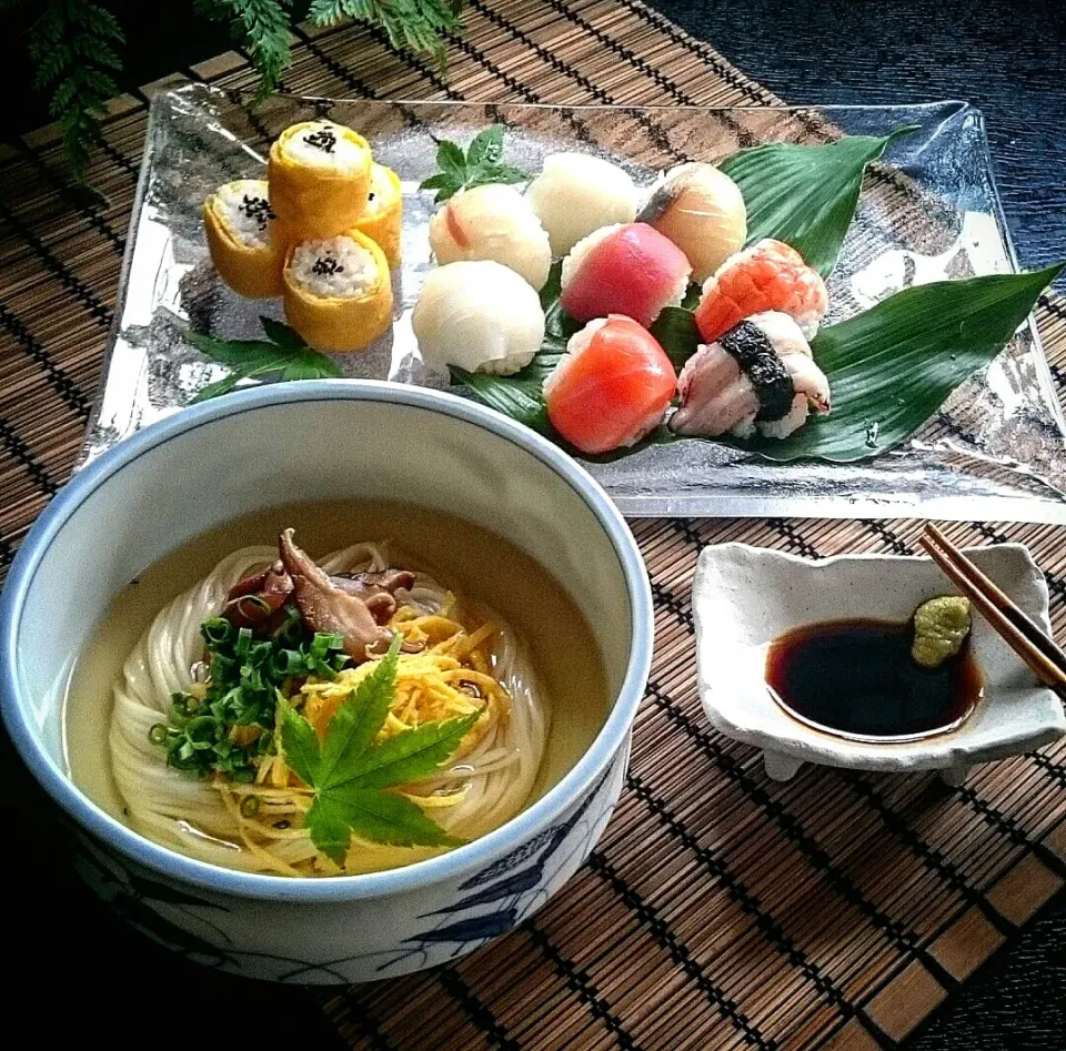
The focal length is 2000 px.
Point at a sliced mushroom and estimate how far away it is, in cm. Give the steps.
Pixel: (330, 604)
Opposite edges: (278, 541), (371, 648)
Size in pixels = √((371 - 278)² + (648 - 541)²) = 142 px
Physical size ≈ 3.6 cm
Depth = focal length × physical size / size in pixels = 2000 × 3.6 / 142 = 50.7 cm
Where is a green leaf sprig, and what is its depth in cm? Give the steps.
Pixel: (370, 768)
Opposite edges: (341, 863), (396, 637)
Size in pixels = √((396 - 341)² + (863 - 637)²) = 233 px
Physical size ≈ 5.4 cm
Depth = focal length × physical size / size in pixels = 2000 × 5.4 / 233 = 46.4 cm
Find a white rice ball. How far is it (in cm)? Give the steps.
Pixel: (478, 319)
Opposite edges: (415, 305), (543, 332)
Size in pixels = √((543 - 415)² + (332 - 305)²) = 131 px
Physical size ≈ 4.3 cm
Depth = focal length × physical size / size in pixels = 2000 × 4.3 / 131 = 65.6 cm
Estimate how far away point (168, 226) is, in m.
0.698
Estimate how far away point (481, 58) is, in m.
0.783
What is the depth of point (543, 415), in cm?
65.8
